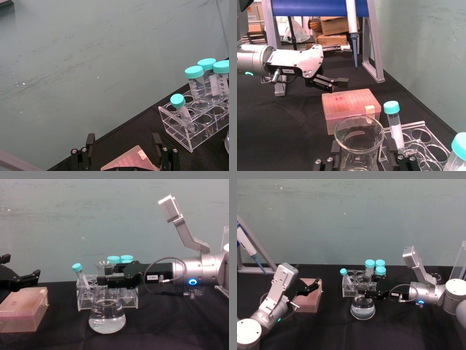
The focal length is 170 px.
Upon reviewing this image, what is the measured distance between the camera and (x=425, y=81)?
991 millimetres

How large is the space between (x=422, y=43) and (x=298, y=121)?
84.6 centimetres

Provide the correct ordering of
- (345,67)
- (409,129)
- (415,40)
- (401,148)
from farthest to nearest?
1. (415,40)
2. (345,67)
3. (409,129)
4. (401,148)

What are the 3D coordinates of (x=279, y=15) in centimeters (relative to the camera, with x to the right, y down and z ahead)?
(-18.6, -18.1, 44.7)

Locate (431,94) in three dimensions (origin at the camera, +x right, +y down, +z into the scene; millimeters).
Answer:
(453, 52, 953)

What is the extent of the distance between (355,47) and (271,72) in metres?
0.259

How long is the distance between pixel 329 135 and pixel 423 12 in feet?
2.883

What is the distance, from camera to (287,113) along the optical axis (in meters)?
0.413

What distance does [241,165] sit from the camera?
29.0cm

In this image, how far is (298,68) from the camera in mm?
298

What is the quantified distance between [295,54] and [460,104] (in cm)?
76.9

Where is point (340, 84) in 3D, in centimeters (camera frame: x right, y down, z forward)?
(-1.7, -0.1, 28.9)

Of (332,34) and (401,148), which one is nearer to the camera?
(401,148)

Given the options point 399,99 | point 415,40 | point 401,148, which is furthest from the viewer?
point 415,40

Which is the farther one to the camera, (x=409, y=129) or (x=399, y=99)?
(x=399, y=99)

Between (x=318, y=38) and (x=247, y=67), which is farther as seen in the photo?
(x=318, y=38)

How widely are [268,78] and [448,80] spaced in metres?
0.799

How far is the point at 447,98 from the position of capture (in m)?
0.843

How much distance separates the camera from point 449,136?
0.350m

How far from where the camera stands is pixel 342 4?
1.561 ft

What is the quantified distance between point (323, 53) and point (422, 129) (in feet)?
0.736

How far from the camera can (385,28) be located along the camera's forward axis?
4.522 feet

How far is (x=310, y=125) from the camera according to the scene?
0.377m
